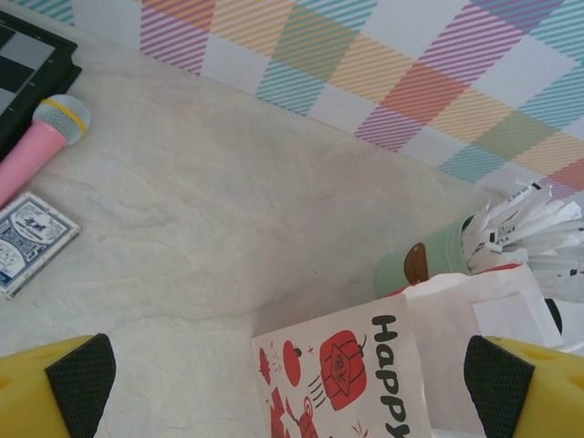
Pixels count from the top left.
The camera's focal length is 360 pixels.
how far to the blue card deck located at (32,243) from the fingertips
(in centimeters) 36.4 cm.
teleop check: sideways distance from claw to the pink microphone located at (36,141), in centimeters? Maybe 26.4 cm to the left.
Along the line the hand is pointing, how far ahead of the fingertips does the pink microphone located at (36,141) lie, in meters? Around 0.305 m to go.
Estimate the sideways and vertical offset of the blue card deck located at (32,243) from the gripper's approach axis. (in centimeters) Move 25.3 cm to the left and 10.3 cm down.
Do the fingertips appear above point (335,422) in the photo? Yes.
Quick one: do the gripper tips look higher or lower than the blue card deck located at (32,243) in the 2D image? The gripper tips are lower in the 2D image.
